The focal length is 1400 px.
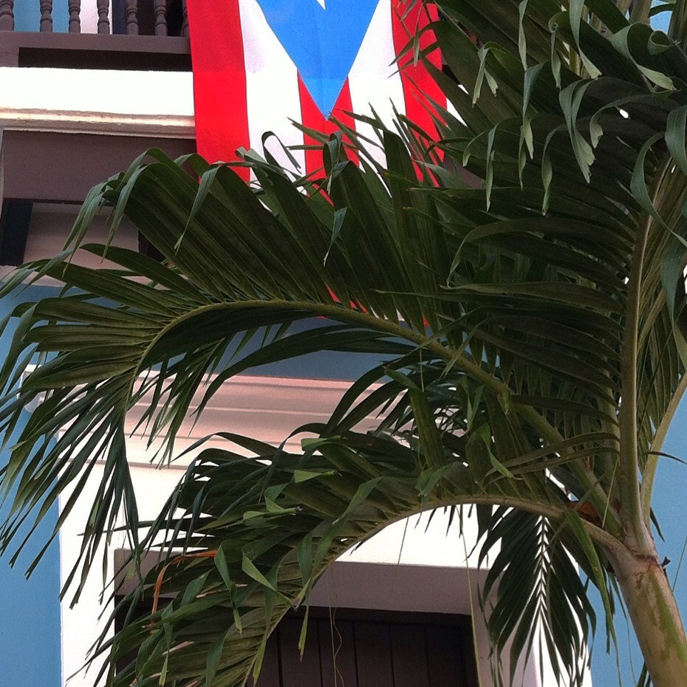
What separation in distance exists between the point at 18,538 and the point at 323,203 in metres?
1.67

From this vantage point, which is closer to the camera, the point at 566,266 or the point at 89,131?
the point at 566,266

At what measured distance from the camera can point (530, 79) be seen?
2021mm

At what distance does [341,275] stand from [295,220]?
0.14 m

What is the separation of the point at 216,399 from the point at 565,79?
2.12m

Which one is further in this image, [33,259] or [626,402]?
[33,259]

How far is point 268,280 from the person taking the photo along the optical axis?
2.47 meters

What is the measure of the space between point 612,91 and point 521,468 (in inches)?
26.8

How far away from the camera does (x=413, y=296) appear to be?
249 cm

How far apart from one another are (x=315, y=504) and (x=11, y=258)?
196 cm

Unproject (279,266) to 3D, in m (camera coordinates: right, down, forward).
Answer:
(-0.11, -0.13, 2.45)

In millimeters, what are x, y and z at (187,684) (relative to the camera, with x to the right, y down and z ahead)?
(-278, 607, 2483)

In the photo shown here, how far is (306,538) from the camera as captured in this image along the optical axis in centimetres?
231

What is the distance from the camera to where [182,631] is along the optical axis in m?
2.45

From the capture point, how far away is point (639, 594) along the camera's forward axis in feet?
7.60

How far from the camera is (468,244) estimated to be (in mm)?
2422

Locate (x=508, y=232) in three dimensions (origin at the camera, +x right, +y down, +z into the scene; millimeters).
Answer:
(264, -178, 2248)

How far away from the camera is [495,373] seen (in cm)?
261

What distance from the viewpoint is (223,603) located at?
8.11ft

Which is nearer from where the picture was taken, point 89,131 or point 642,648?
point 642,648

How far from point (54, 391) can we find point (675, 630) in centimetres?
123
